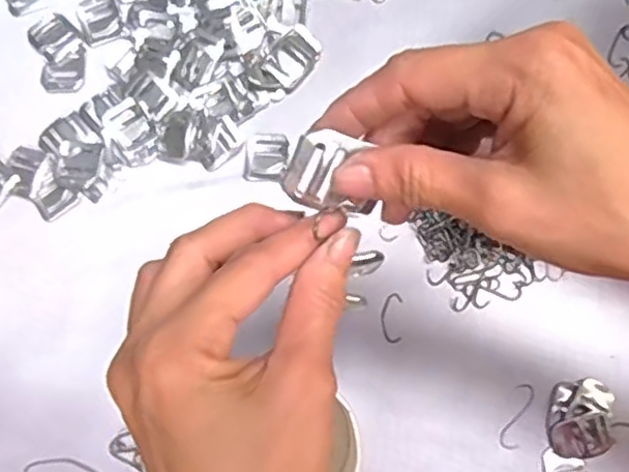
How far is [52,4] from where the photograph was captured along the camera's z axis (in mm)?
526

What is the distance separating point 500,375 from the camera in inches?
18.22

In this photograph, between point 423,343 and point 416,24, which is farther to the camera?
point 416,24

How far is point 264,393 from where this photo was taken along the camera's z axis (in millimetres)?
208

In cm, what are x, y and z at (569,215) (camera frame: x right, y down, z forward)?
(7.3, -0.6, 19.3)

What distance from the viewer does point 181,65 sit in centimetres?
50.1

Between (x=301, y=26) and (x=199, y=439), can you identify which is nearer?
(x=199, y=439)

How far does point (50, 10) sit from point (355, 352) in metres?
0.33

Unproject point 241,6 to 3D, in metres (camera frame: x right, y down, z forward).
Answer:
(-0.051, -0.164, 0.506)

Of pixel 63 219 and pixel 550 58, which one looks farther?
pixel 63 219

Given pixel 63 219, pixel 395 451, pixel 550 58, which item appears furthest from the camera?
pixel 63 219

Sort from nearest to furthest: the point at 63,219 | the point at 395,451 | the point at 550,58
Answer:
the point at 550,58 < the point at 395,451 < the point at 63,219

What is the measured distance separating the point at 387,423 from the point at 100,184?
0.26 metres

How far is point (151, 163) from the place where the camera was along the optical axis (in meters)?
0.50

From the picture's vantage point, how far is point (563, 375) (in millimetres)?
455

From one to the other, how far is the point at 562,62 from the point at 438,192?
51mm

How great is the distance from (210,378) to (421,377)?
0.28 m

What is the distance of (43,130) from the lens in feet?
1.67

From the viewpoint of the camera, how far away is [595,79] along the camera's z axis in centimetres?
18.9

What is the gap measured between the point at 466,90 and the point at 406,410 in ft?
0.99

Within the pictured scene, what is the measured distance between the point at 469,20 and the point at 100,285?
0.33m

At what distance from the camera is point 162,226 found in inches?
19.40

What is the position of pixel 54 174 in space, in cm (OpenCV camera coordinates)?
(-17.8, -4.2, 49.6)
